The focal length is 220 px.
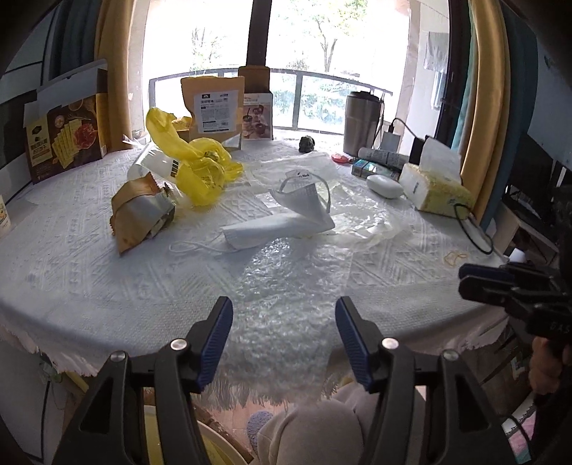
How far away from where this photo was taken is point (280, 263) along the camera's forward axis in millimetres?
192

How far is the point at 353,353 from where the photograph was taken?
8.2 cm

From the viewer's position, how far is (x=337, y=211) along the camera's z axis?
27.0cm

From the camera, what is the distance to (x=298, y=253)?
0.663 feet

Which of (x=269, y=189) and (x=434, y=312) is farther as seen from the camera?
(x=269, y=189)

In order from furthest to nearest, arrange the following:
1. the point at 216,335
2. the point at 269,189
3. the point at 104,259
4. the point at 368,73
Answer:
the point at 368,73
the point at 269,189
the point at 104,259
the point at 216,335

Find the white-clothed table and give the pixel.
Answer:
[89, 272]

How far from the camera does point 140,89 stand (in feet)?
4.658

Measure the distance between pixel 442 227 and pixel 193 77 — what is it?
1.761 feet

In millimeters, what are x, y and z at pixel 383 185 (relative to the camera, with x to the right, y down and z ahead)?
(159, -91, 311)

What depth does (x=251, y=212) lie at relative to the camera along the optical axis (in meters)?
0.258

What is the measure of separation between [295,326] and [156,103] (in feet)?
8.327

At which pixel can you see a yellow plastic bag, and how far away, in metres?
[200,168], 0.239 metres

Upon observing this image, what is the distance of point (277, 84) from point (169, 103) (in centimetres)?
111.8

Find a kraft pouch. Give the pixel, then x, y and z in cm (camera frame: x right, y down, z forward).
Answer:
(215, 104), at (-14.6, -30.0, 38.7)

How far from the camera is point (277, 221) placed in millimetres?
214

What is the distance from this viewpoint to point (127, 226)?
18.1cm

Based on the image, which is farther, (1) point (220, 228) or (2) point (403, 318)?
(1) point (220, 228)

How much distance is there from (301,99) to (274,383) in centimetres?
224.5

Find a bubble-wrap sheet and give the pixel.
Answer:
(286,286)

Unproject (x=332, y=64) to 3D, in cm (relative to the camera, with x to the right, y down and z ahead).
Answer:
(49.2, -176.6, 158.9)

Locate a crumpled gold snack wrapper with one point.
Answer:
[143, 215]
